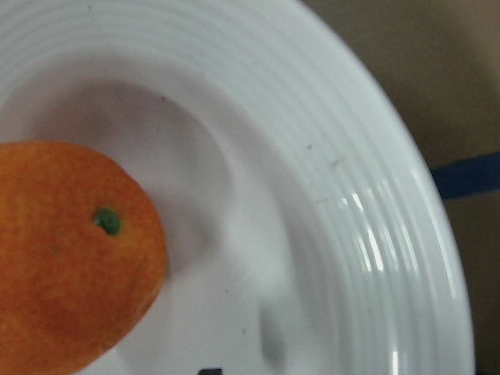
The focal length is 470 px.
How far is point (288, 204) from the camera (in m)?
0.132
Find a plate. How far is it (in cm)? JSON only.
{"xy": [315, 285], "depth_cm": 13.5}
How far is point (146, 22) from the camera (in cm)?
12.9
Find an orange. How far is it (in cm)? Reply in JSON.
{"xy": [73, 253], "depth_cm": 12.2}
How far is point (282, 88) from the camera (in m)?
0.115
